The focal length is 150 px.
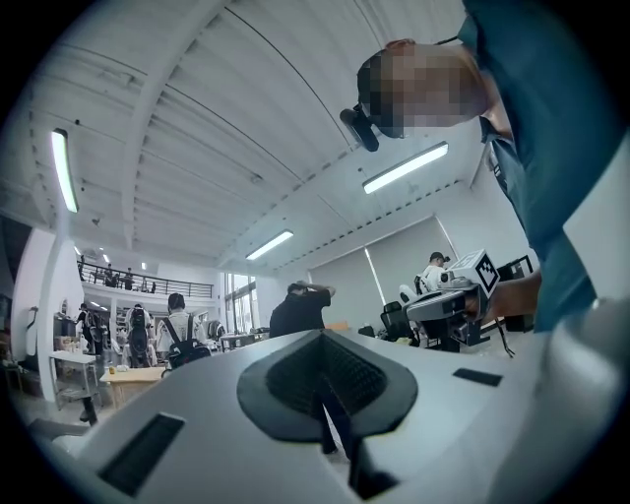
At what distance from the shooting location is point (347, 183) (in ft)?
6.407

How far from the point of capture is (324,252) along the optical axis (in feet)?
12.285

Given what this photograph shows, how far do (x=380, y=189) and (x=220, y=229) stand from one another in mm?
2734

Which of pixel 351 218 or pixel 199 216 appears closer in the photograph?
pixel 199 216

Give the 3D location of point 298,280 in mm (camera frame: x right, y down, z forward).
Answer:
(-479, 715, 4041)

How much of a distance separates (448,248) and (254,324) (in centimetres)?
603.1

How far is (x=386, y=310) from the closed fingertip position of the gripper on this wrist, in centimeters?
283.1

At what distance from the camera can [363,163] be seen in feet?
5.476

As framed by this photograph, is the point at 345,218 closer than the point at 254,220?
No

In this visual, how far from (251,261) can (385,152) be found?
358.8 cm

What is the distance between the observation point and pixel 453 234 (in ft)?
7.422

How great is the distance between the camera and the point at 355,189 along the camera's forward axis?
6.850 feet

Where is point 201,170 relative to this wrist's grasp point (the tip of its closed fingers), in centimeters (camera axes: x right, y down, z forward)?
(-125.5, -96.4, 113.6)

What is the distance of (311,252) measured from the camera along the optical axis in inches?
155.04

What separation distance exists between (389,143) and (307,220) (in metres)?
1.724

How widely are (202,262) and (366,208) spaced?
3.553m

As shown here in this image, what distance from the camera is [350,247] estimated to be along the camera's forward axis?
3.387 m

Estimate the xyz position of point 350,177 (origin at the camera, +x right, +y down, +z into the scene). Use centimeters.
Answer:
(47.3, -104.4, 185.4)

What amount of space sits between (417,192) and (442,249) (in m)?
1.226

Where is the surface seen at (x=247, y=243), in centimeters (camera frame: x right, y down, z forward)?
(-137.4, -21.5, 281.2)

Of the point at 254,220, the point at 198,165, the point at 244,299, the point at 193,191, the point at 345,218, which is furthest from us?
the point at 244,299

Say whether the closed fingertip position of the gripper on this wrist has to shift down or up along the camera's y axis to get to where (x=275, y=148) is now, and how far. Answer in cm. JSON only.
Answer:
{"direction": "up", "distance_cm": 114.0}

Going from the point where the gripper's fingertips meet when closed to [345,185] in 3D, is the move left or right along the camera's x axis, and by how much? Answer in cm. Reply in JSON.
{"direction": "right", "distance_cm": 40.4}

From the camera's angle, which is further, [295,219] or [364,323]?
[364,323]

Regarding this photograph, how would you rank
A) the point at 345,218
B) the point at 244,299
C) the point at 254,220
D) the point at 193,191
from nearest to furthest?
the point at 193,191 → the point at 254,220 → the point at 345,218 → the point at 244,299

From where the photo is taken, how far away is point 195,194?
4.844 ft

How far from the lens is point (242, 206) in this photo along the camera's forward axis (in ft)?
6.258
